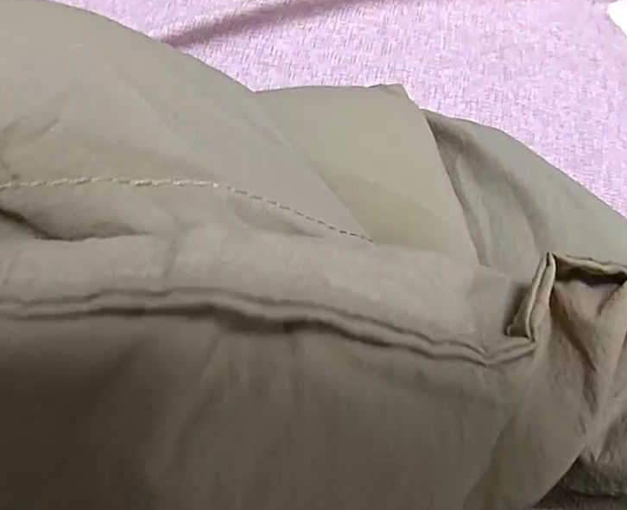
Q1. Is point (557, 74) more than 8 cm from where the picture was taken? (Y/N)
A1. Y

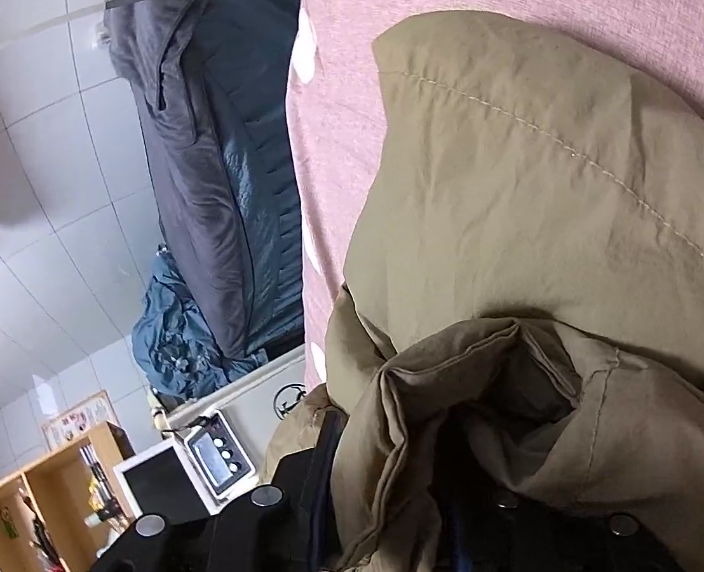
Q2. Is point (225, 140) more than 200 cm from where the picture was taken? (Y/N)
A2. N

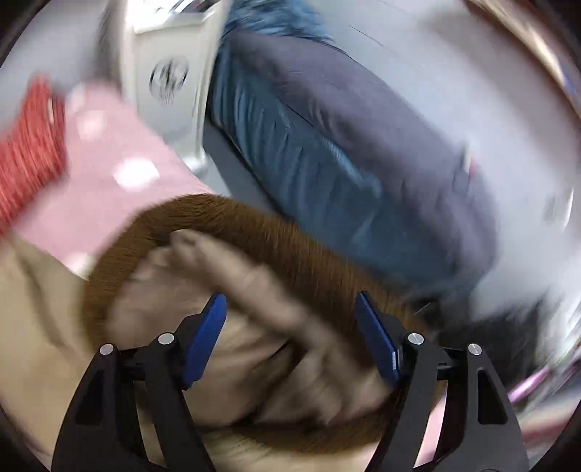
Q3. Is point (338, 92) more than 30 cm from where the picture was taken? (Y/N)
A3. Y

